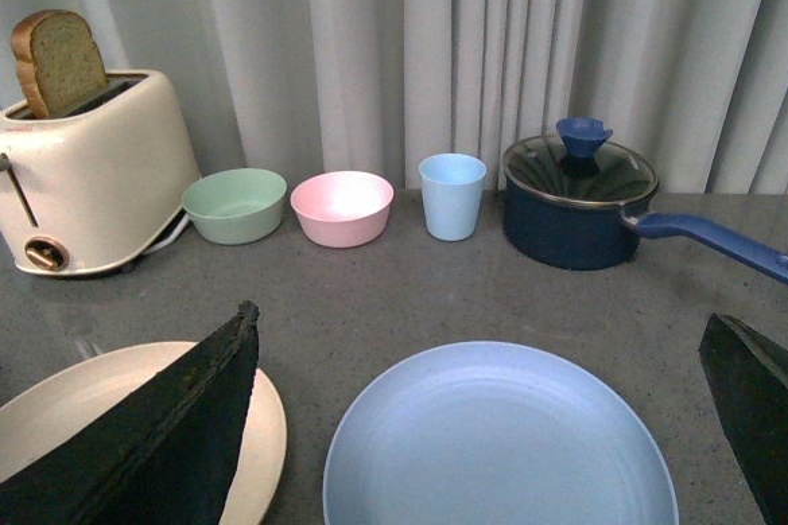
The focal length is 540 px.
Is the fingertip distance to the pale plate @ <474, 431> shorter than 0.1 metres? Answer: Nope.
In this picture, how far from the camera is the long handle @ <773, 263> (metres)? Answer: About 0.432 metres.
Looking at this frame, should the TCP go left to align with the long handle @ <773, 263>? Answer: Nope.
